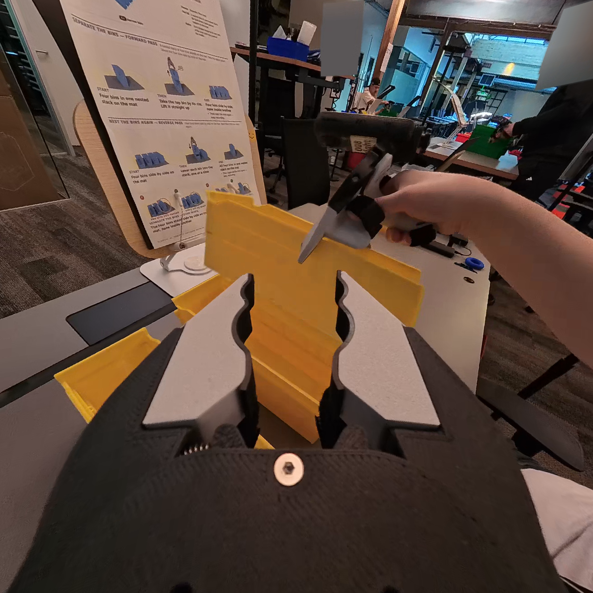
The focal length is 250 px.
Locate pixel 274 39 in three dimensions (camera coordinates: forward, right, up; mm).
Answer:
(1988, -179, 2052)

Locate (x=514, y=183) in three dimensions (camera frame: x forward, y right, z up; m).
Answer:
(1.833, 1.605, 0.829)

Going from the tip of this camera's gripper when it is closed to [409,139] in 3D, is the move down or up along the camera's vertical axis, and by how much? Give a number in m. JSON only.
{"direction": "up", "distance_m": 0.155}

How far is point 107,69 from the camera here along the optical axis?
33.9 centimetres

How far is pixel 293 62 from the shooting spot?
77.46 inches

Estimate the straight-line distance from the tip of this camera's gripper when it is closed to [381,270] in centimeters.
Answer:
13.0

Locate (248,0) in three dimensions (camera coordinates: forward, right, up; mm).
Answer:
(4303, -836, 5114)

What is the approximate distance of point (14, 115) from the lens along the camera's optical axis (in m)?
1.73

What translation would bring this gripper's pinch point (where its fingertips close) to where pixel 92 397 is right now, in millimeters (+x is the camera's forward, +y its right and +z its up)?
(180, -272, -150)

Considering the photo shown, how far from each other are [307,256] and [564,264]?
0.724 feet

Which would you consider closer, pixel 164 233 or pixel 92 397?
pixel 92 397

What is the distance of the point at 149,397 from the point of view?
0.07m

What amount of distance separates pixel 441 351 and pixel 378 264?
16.71 inches

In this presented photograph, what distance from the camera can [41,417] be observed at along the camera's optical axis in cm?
34.0

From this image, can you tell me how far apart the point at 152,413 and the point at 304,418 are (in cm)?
30.7

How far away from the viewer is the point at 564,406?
140.5 cm

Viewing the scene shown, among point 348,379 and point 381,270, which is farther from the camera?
point 381,270

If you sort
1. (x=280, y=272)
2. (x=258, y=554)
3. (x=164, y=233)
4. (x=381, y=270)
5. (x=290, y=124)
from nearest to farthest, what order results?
1. (x=258, y=554)
2. (x=381, y=270)
3. (x=280, y=272)
4. (x=164, y=233)
5. (x=290, y=124)

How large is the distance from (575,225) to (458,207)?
238.7 cm

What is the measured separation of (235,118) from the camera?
1.680 feet

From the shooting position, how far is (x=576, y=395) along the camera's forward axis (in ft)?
4.83

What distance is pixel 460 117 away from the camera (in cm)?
179.8

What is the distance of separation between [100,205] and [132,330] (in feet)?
7.95

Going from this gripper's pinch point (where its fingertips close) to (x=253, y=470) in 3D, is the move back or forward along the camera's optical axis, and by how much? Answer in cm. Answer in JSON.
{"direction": "back", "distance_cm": 10.3}

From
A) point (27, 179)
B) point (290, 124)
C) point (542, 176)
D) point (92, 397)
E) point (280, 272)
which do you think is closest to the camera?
point (280, 272)

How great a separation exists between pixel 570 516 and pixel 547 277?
45.7cm

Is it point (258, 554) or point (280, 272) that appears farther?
point (280, 272)
